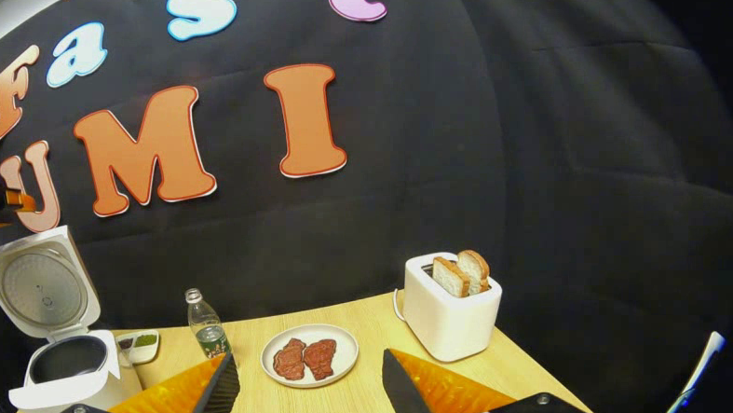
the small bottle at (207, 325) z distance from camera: 44.1 centimeters
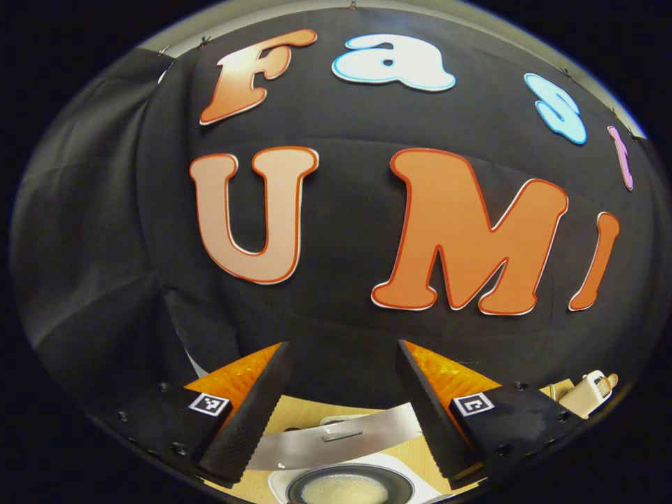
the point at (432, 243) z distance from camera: 33.5 centimeters
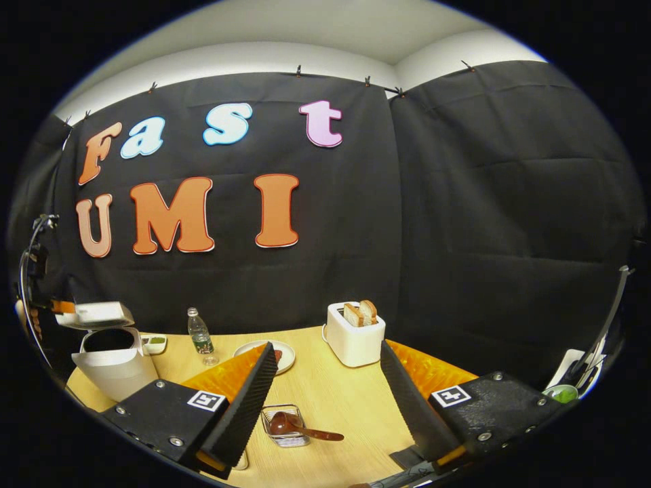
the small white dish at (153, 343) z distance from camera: 52.8 centimeters
